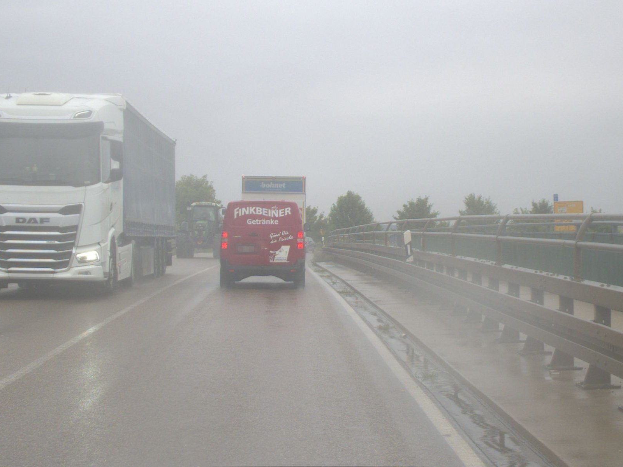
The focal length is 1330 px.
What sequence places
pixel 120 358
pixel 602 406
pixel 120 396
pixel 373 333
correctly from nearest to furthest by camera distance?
1. pixel 602 406
2. pixel 120 396
3. pixel 120 358
4. pixel 373 333

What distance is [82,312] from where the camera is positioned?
19737mm

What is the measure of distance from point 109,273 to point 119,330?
316 inches

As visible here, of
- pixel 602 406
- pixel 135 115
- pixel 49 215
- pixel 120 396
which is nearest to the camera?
pixel 602 406

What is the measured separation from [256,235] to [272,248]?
1.45 feet

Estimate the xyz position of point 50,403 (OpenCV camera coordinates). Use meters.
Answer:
(-2.02, 1.31, 10.33)

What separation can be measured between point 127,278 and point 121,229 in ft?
3.88

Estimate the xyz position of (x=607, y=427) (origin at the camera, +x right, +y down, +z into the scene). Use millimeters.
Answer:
(1985, 1290, 8947)

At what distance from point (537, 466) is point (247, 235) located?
20.1 m

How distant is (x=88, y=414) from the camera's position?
9.87m

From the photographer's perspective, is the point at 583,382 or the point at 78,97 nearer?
the point at 583,382

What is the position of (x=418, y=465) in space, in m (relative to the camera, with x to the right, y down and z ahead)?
(0.63, 1.36, 7.88)

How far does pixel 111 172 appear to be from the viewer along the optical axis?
2476 centimetres

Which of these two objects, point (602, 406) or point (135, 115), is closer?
point (602, 406)

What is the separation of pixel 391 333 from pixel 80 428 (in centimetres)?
797

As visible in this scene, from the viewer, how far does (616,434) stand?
334 inches

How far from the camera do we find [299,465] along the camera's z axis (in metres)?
8.08

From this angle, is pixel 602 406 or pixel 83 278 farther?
pixel 83 278

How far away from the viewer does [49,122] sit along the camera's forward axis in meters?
24.8

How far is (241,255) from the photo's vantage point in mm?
27823

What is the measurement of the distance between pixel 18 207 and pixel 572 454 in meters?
18.2

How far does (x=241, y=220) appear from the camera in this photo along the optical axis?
2782 cm

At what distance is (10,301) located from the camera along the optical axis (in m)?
22.4
